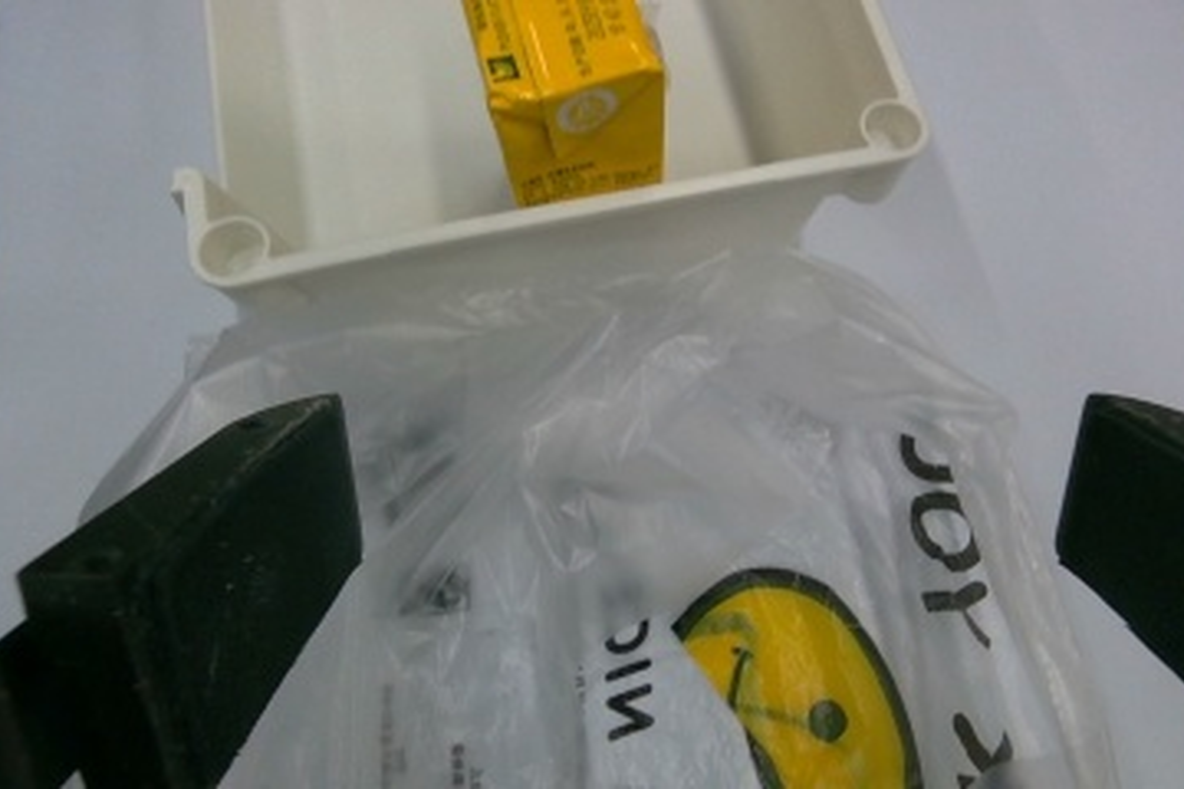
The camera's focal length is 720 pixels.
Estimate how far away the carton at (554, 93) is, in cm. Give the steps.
Real size ≈ 3.9 cm
Edge pixels: (488, 105), (663, 74)
Size in pixels = sqrt((663 - 488)^2 + (105 - 74)^2) = 178 px
Distance = focal length * real size / size in pixels = 720 * 3.9 / 178 = 15.8 cm
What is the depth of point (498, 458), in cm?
21.4
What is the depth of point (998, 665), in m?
0.211
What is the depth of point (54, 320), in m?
0.247
